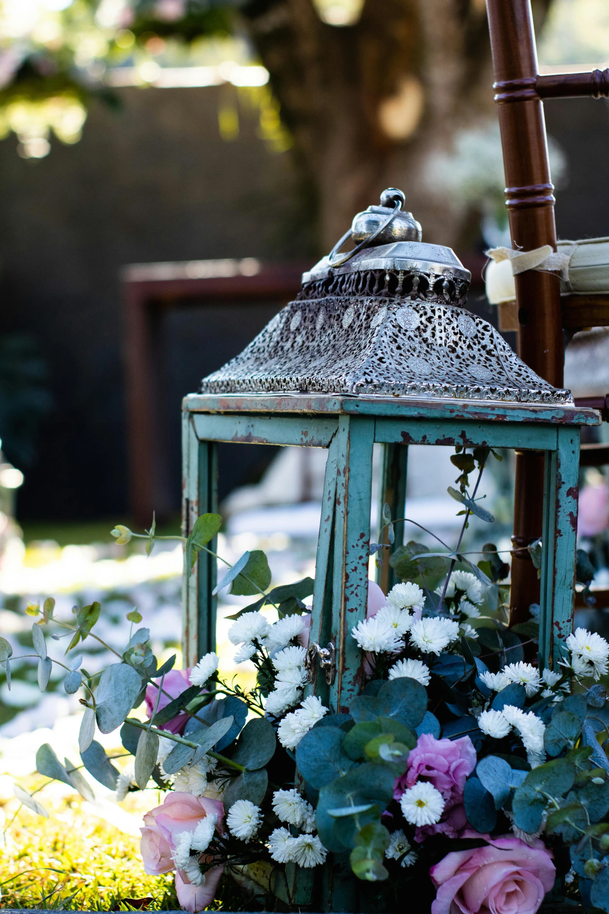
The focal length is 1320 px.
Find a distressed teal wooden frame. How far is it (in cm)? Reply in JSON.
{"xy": [354, 496], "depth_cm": 85.2}
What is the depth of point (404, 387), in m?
0.872
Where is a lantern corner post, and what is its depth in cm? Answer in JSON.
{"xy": [351, 552], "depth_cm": 85.1}
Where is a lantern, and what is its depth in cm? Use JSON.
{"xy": [392, 397], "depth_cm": 86.5}
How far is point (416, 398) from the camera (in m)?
0.875
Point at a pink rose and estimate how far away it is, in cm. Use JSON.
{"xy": [173, 826], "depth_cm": 89.6}
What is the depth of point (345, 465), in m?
0.849
